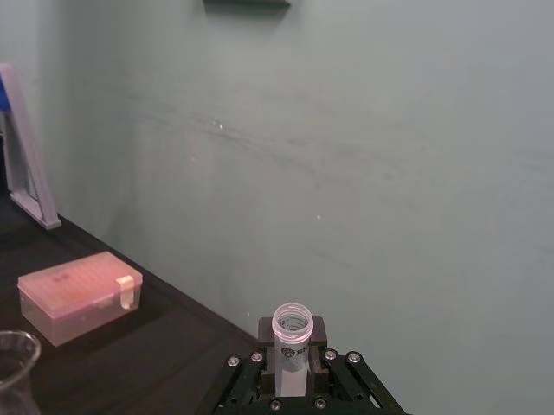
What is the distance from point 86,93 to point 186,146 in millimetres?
448

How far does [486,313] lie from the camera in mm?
618

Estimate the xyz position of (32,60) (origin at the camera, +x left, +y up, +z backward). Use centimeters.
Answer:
(86.1, 52.5, -119.5)

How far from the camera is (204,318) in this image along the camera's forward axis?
18.92 inches

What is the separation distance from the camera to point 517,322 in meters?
0.594

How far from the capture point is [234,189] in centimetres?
86.1

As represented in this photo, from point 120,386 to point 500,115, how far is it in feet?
2.131

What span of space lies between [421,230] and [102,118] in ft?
3.207

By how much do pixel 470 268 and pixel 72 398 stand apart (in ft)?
2.060

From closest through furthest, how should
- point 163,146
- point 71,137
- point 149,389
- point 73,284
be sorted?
1. point 149,389
2. point 73,284
3. point 163,146
4. point 71,137

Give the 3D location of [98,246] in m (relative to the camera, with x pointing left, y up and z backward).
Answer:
(0.307, -0.067, -0.586)

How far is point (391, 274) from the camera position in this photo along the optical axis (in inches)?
27.58

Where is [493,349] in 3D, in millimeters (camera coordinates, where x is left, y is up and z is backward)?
(-405, -264, -626)

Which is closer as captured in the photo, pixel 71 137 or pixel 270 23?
pixel 270 23

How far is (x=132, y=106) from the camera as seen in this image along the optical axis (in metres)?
0.985

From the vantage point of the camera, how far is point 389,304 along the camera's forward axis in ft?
2.353

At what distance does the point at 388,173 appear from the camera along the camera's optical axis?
0.659m

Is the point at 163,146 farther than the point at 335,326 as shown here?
Yes

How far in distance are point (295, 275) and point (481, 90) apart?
0.534 metres

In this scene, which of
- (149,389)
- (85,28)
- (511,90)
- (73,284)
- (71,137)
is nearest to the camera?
(149,389)

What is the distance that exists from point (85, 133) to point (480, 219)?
116.3cm

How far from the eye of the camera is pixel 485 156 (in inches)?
22.16

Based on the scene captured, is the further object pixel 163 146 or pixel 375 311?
pixel 163 146
